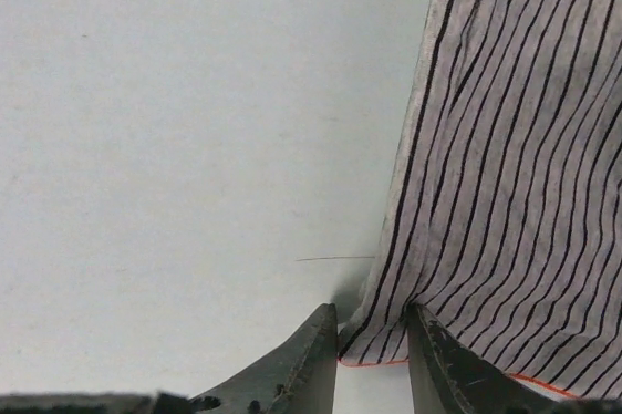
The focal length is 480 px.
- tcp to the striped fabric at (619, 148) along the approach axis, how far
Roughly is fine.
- 4 cm.
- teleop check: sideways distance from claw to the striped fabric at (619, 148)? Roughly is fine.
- 8 cm right.
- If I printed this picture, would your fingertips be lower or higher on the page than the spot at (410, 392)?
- Higher.
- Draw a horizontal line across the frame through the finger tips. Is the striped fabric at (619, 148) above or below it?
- Above.
